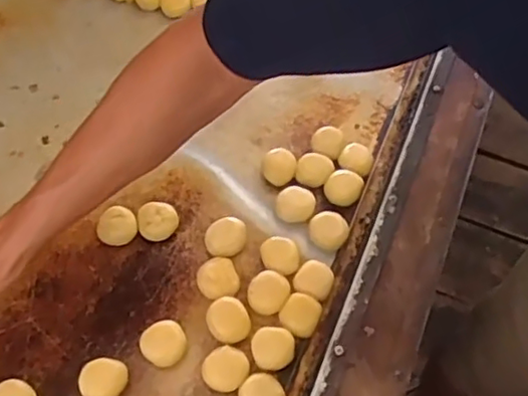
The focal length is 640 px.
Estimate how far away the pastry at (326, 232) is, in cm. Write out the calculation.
Opposite edges: (328, 210), (328, 253)
Real size ≈ 4.3 cm
Apparent size = 253 - 210 = 43 px
Distance = focal length · real size / apparent size = 640 · 4.3 / 43 = 64.0 cm
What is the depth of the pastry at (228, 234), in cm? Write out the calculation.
Opposite edges: (203, 238), (247, 238)
Real size ≈ 4.3 cm
Apparent size = 247 - 203 = 44 px
Distance = focal length · real size / apparent size = 640 · 4.3 / 44 = 62.5 cm
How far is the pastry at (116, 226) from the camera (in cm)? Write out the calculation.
Opposite edges: (116, 205), (116, 247)
Real size ≈ 4.2 cm
Apparent size = 247 - 205 = 42 px
Distance = focal length · real size / apparent size = 640 · 4.2 / 42 = 64.0 cm
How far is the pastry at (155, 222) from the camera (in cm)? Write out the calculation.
Opposite edges: (137, 221), (179, 221)
Real size ≈ 4.3 cm
Apparent size = 179 - 137 = 42 px
Distance = focal length · real size / apparent size = 640 · 4.3 / 42 = 65.5 cm
